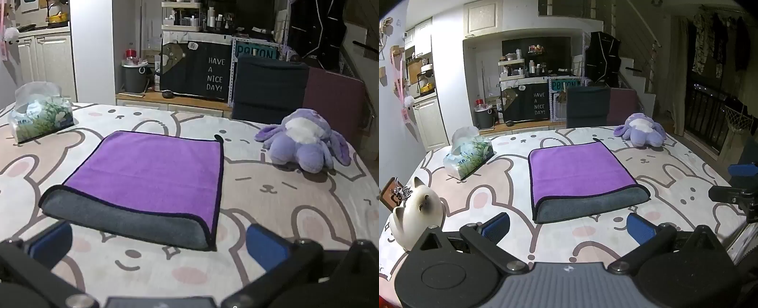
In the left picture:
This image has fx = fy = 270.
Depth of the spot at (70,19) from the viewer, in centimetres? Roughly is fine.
208 centimetres
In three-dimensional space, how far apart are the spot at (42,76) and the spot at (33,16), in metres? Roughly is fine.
0.88 metres
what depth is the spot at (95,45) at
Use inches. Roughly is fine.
86 inches
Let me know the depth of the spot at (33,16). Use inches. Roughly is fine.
99 inches
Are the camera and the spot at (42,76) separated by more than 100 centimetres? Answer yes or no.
Yes
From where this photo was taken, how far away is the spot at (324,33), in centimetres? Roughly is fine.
175 centimetres
